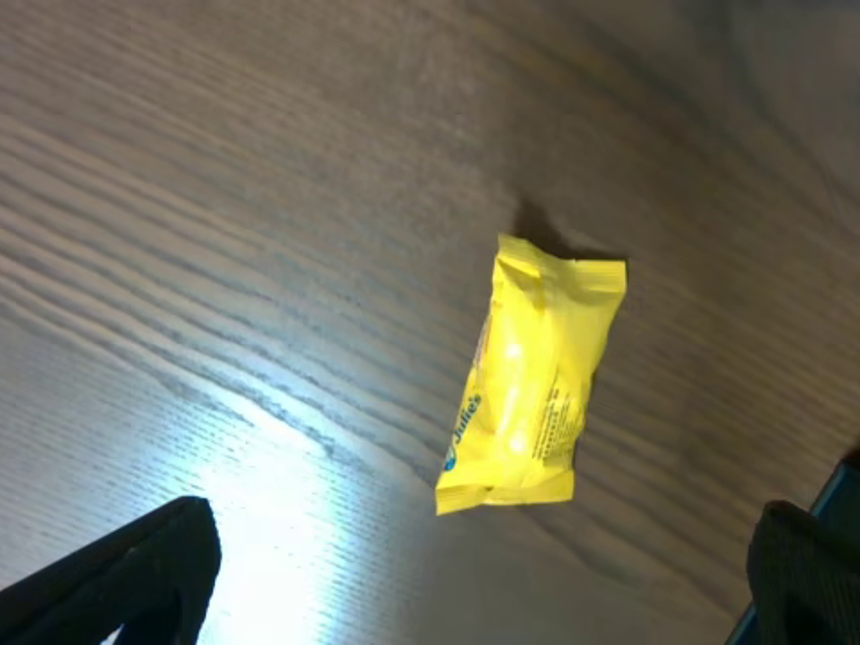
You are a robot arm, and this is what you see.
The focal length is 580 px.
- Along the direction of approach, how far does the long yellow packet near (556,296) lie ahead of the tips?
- 14.1 centimeters
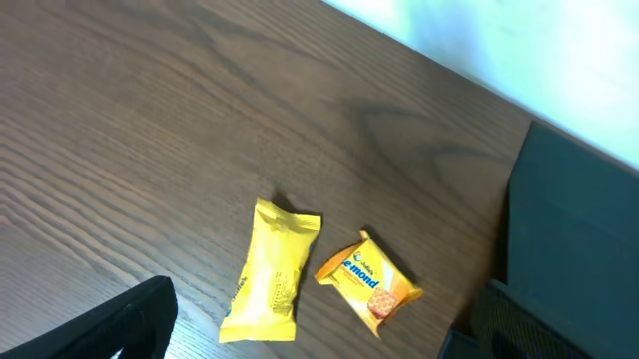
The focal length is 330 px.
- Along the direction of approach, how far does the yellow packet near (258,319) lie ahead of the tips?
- 11.9 centimeters
